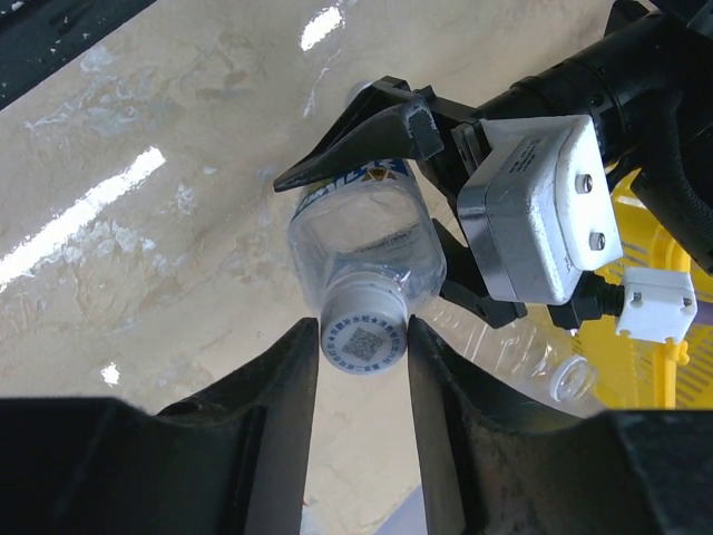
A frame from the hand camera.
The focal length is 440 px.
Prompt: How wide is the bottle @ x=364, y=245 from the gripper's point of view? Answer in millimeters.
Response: 62 millimeters

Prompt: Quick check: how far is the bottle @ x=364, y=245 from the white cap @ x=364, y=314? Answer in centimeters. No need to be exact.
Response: 5 centimeters

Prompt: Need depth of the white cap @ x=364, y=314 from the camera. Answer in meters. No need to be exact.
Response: 0.14 meters

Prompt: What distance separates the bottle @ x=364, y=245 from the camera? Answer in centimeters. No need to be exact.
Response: 18 centimeters

